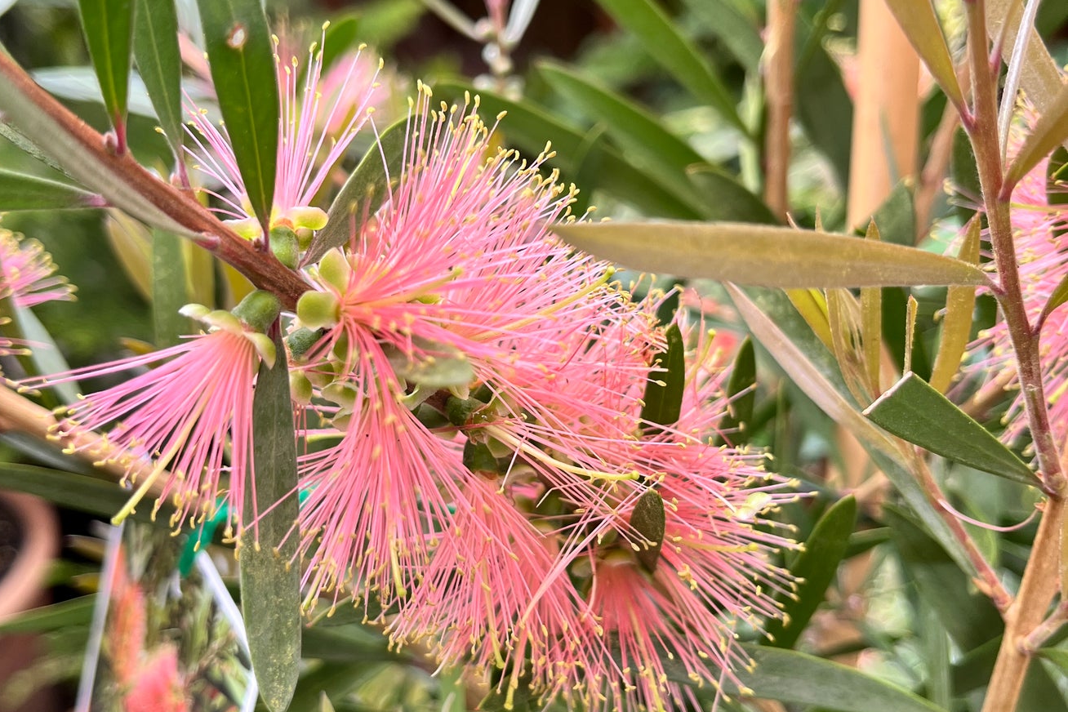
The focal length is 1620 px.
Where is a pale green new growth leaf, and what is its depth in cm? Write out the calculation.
Position in the image: (763, 254)
Edge pixels: (558, 235), (983, 276)
Span in the image = sqrt((983 - 558)**2 + (276 - 235)**2) = 427 px
Actual span ~ 5.5 cm
Distance from the camera = focal length * actual span / span in the image = 1620 * 5.5 / 427 = 20.9 cm
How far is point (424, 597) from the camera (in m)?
0.267
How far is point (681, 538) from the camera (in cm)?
27.6
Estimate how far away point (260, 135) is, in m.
0.243
